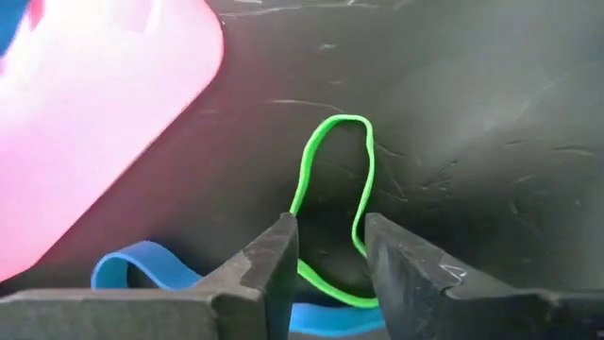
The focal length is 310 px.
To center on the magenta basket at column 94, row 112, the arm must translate left.
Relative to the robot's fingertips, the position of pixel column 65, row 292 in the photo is lower.
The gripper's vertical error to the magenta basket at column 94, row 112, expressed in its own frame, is 3.4 centimeters up.
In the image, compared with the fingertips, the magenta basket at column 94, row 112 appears higher.
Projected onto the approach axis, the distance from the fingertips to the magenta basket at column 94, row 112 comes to 3.9 centimeters.
